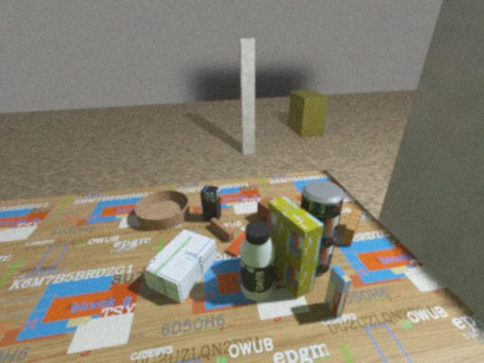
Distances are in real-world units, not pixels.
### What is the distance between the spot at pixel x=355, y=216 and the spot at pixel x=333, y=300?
approximately 17.2 cm

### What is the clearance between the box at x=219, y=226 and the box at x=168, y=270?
approximately 4.0 cm

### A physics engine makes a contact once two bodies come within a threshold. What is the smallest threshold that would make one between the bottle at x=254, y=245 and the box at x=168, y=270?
approximately 5.7 cm

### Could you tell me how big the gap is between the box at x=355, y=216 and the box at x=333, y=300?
approximately 11.8 cm

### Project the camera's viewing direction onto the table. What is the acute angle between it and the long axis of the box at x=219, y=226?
approximately 40 deg

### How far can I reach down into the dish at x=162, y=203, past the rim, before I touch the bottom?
approximately 2.5 cm

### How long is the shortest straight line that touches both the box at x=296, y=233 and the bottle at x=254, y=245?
approximately 1.2 cm

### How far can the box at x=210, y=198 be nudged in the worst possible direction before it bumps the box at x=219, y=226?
approximately 0.7 cm

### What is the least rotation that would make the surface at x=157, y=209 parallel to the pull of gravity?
approximately 89 deg

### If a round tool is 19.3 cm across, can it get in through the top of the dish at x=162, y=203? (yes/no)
no

